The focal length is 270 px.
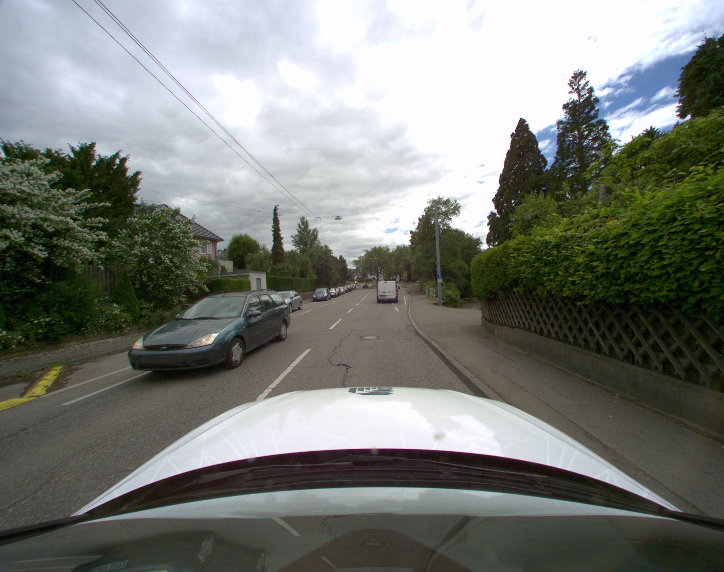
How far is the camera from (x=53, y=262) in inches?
329

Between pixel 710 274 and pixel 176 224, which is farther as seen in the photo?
pixel 176 224

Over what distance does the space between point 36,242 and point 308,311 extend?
11214mm

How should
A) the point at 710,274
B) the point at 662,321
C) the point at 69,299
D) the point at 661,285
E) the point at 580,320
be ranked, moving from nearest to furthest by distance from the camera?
the point at 710,274 → the point at 661,285 → the point at 662,321 → the point at 580,320 → the point at 69,299

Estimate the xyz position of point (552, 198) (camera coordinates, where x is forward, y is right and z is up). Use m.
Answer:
(6.37, 4.35, 1.98)

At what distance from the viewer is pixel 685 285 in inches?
97.7

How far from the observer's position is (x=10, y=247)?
7069mm

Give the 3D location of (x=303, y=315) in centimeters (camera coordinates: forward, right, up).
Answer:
(1447, -340, -164)

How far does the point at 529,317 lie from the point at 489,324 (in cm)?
196

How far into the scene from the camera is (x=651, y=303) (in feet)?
9.51

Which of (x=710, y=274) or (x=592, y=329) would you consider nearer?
(x=710, y=274)

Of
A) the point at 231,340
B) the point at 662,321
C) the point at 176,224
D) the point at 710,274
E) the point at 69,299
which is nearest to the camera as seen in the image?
the point at 710,274

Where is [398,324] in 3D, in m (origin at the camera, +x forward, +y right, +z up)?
(10.23, 1.17, -1.52)

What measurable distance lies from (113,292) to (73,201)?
11.3ft

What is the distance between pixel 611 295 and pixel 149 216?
1548cm

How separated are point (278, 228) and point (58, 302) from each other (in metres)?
28.1

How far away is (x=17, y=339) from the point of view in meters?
6.77

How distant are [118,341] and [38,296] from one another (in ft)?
7.63

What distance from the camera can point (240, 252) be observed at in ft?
143

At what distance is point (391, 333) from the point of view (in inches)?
329

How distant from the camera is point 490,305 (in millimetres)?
7121

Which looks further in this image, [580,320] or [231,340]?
[231,340]

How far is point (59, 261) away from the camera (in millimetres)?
8707
